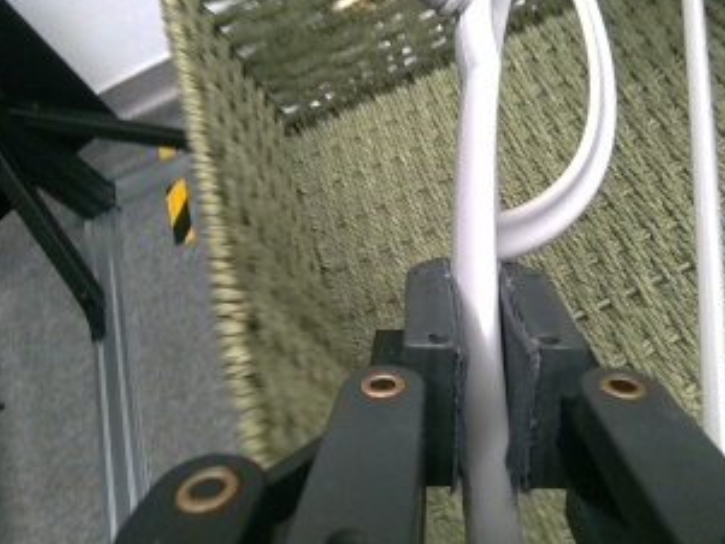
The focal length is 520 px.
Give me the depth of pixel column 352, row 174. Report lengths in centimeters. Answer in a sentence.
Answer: From the lens, pixel column 352, row 174 is about 29.4 cm away.
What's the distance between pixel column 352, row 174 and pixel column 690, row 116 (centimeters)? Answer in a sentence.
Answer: Pixel column 352, row 174 and pixel column 690, row 116 sit about 17.4 cm from each other.
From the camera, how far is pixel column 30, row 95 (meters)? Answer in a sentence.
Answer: The range from the camera to pixel column 30, row 95 is 1.078 m.
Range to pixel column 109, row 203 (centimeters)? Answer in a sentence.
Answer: The camera is separated from pixel column 109, row 203 by 127.1 cm.
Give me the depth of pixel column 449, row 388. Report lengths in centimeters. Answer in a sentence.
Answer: Along the camera's viewing axis, pixel column 449, row 388 is 7.7 cm out.
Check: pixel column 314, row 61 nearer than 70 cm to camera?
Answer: yes
